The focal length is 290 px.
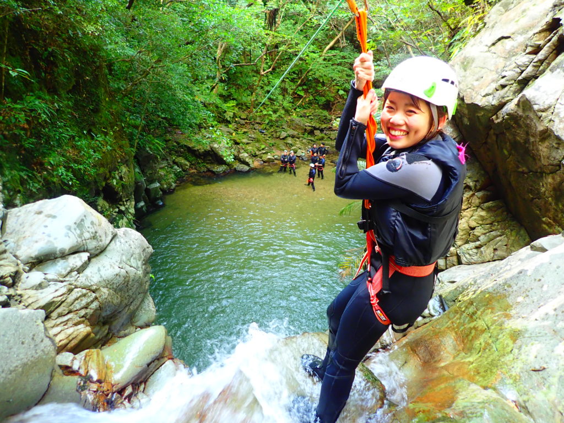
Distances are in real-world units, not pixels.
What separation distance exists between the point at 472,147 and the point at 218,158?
40.5ft

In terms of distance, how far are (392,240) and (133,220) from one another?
834 centimetres

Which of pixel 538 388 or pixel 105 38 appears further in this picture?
pixel 105 38

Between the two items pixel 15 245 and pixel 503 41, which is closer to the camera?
pixel 15 245

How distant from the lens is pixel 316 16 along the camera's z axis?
18.4 m

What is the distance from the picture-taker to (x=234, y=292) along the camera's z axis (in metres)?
6.48

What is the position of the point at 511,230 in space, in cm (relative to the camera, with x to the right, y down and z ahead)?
(404, 33, 512)

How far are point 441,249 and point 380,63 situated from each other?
13.4 m

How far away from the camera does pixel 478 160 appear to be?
554 centimetres

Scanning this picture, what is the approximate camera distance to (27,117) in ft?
14.9

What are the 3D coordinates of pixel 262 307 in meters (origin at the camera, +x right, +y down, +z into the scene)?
(-0.41, 2.00, 6.07)

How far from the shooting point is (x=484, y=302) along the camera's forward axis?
2811 mm

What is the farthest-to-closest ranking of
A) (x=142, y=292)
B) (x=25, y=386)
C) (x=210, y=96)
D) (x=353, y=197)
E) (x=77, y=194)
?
(x=210, y=96) > (x=77, y=194) > (x=142, y=292) > (x=25, y=386) > (x=353, y=197)

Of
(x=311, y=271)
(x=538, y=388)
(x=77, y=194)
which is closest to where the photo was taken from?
(x=538, y=388)

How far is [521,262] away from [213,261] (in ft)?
20.6

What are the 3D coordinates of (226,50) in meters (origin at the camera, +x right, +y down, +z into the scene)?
(-3.28, -9.54, 17.28)

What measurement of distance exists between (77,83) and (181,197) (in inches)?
240

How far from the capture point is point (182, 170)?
47.0ft

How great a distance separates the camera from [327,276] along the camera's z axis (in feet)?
23.6

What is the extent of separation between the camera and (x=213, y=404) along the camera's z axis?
2.73 meters

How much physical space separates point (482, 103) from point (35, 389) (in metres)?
6.75

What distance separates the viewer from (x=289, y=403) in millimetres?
2662

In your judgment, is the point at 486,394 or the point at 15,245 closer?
the point at 486,394
